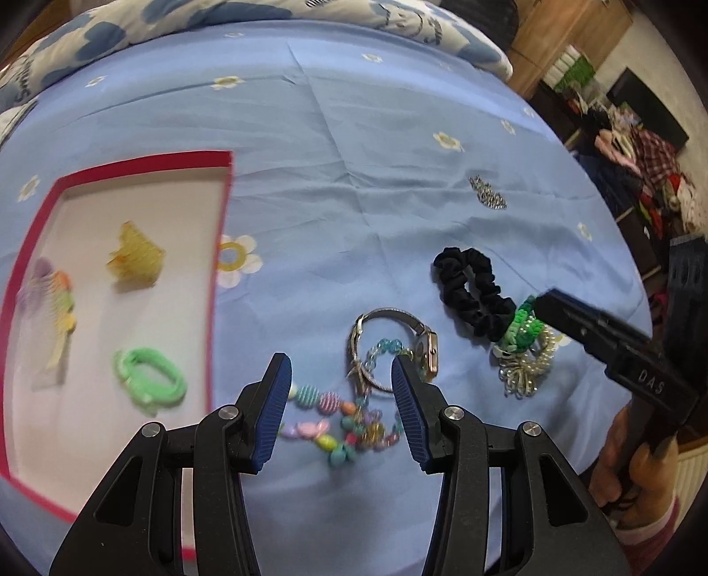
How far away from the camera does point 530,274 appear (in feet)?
0.840

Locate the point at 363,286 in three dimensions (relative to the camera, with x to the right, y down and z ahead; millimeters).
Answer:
(16, -4, 198)

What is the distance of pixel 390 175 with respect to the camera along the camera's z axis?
0.261 m

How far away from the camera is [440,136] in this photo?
33.3 cm

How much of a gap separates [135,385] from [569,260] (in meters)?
0.497

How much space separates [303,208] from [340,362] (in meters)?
0.127

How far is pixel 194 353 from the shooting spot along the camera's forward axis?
150 mm

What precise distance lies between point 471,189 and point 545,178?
0.285 meters

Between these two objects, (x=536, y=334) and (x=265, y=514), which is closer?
(x=265, y=514)

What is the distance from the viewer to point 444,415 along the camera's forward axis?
73mm

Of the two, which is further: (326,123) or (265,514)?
(326,123)

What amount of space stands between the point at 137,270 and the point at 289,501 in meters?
0.174

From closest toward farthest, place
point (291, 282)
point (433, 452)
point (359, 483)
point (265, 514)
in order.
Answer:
point (433, 452)
point (265, 514)
point (359, 483)
point (291, 282)

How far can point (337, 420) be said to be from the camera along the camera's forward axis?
0.153 meters

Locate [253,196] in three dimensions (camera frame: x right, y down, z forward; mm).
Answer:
(-74, -80, 211)

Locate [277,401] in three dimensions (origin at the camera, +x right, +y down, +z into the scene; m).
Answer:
(-0.025, 0.042, 0.097)

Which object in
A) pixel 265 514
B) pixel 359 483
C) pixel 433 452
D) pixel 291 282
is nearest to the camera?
pixel 433 452

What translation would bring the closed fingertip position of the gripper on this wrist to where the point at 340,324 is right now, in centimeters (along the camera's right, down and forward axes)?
(0.0, -1.3, 5.1)

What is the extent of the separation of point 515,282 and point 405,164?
0.574 ft

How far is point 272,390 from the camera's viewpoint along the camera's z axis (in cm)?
9.5

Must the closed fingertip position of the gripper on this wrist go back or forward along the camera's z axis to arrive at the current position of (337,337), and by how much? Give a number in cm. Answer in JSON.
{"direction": "forward", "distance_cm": 4.7}

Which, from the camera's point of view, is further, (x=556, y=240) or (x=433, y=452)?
(x=556, y=240)

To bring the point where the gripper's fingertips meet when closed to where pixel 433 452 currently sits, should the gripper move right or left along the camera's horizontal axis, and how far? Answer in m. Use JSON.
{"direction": "right", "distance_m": 0.026}

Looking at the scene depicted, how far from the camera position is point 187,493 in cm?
10.6

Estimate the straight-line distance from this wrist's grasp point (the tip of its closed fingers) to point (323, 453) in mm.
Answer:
63

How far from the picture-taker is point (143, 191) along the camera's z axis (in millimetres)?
188
